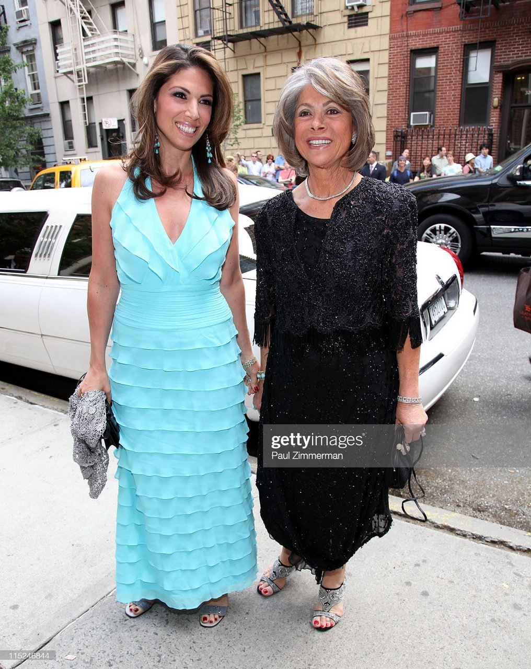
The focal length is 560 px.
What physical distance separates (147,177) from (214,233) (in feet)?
1.02

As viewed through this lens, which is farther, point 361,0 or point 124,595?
point 361,0

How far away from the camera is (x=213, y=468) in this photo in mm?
2113

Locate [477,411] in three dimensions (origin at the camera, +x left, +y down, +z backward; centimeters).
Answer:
(-154, 56, -405)

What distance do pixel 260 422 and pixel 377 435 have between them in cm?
46

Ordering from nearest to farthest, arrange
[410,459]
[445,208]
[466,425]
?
[410,459], [466,425], [445,208]

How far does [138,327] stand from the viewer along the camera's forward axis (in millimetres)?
2025

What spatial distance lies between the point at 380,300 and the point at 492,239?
6.62 m

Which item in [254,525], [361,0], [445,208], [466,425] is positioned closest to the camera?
[254,525]

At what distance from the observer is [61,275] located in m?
4.05

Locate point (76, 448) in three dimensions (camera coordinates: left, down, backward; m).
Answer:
(0.71, 0.43, -2.08)

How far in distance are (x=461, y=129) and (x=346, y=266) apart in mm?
15785

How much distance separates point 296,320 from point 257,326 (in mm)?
237

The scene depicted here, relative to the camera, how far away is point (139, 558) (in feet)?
7.20

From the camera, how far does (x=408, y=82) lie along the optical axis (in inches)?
643

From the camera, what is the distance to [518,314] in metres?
3.61

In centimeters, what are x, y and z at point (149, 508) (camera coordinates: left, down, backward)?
(44, 65, -210)

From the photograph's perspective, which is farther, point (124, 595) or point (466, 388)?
point (466, 388)

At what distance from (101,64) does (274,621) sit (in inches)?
986

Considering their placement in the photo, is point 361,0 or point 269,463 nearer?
point 269,463

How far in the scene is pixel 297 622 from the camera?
88.0 inches

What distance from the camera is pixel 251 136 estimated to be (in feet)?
65.5

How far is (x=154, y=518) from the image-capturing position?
210 centimetres
